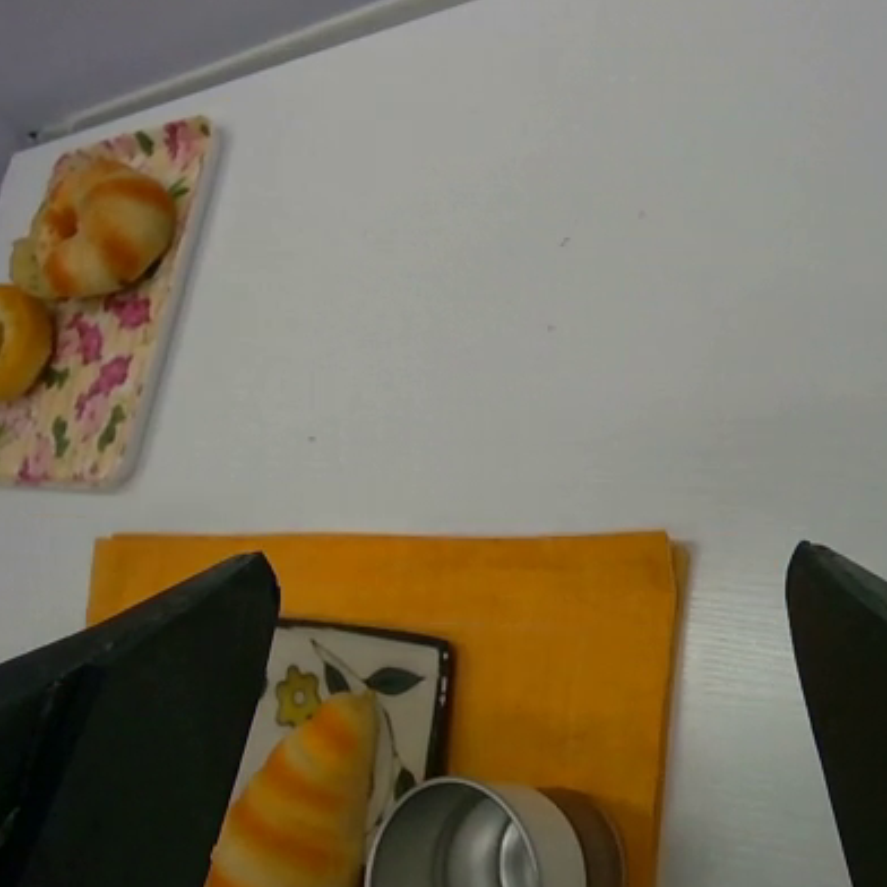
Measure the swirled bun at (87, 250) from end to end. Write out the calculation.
Physical span ~ 11.1 cm
Edge pixels: (56, 298), (140, 172)
Span in the image = sqrt((140 - 56)**2 + (298 - 172)**2) = 151 px
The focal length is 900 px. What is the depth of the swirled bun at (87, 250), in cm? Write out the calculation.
Distance from the camera = focal length * physical span / span in the image = 900 * 11.1 / 151 = 66.2 cm
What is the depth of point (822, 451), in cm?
38.2
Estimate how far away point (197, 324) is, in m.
0.629
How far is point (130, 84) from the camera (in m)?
0.783
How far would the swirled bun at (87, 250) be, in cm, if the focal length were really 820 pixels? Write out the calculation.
Distance from the camera = focal length * physical span / span in the image = 820 * 11.1 / 151 = 60.3 cm
